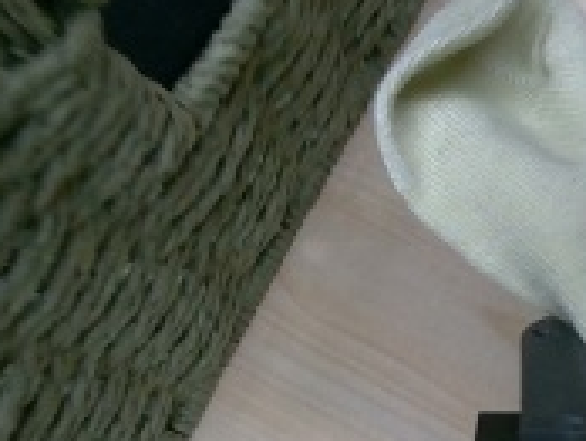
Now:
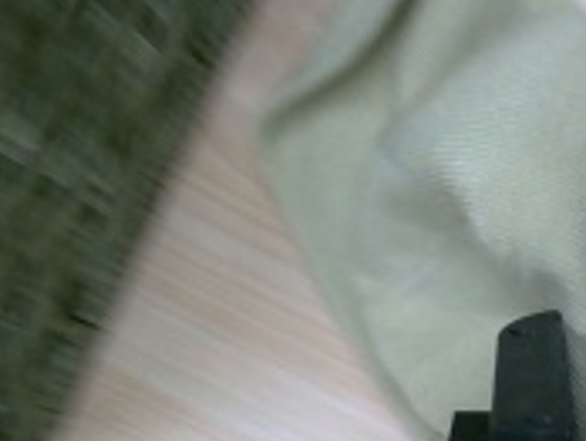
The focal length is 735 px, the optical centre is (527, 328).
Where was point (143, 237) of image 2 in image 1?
[226, 363]
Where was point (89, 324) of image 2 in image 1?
[181, 434]
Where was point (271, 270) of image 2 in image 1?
[331, 393]
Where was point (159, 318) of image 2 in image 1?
[237, 429]
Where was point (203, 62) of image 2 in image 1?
[286, 230]
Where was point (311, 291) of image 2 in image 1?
[363, 410]
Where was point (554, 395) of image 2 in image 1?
on the gripper
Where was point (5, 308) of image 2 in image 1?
[136, 425]
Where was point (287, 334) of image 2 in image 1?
out of view
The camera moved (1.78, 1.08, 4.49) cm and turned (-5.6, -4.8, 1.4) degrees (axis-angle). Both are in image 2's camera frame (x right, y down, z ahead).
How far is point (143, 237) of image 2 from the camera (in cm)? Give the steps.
Same point in image 1: (226, 363)
Lens distortion: small
With the camera's turn undone = (226, 363) rotated by (5.6, 4.8, -1.4) degrees = (296, 297)
Shift in x = 296 - 143 = 153 px
Pixels from centre = 296 - 527 = -231 px
Depth = (focal length * move right - pixels from centre * move ahead) / shift = (735 * 1.78 - (-231) * 4.49) / 153 = (1308.3 - (-1037.19)) / 153 = 2345.49 / 153 = 15.3 cm
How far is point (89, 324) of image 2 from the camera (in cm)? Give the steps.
Same point in image 1: (181, 434)
Lens distortion: small
With the camera's turn undone = (181, 434) rotated by (5.6, 4.8, -1.4) degrees = (258, 366)
Shift in x = 258 - 89 = 169 px
Pixels from centre = 258 - 527 = -269 px
Depth = (focal length * move right - pixels from centre * move ahead) / shift = (735 * 1.78 - (-269) * 4.49) / 169 = (1308.3 - (-1207.81)) / 169 = 2516.11 / 169 = 14.9 cm
